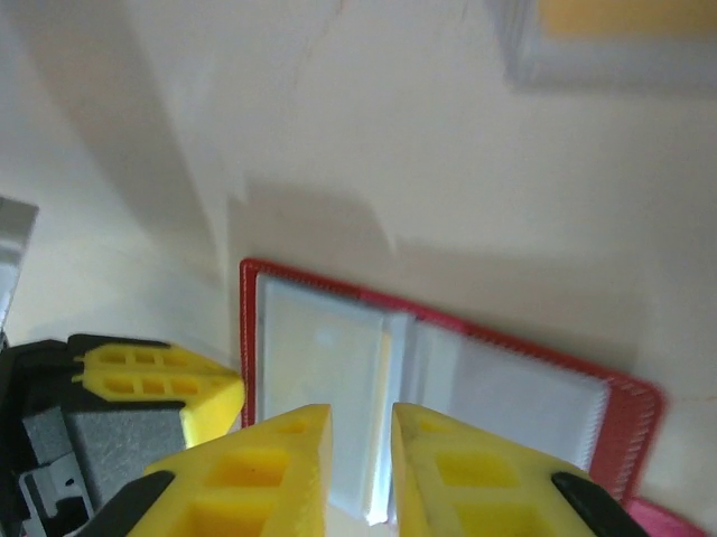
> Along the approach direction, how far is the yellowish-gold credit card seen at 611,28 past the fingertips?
Estimated 56 millimetres.
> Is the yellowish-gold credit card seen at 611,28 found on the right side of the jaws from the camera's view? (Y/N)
Y.
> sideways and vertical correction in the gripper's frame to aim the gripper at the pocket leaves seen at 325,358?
Go 14 millimetres left and 36 millimetres down.
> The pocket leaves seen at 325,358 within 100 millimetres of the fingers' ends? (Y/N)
Y.
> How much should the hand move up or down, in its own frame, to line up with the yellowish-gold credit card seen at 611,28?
It's 77 millimetres up.
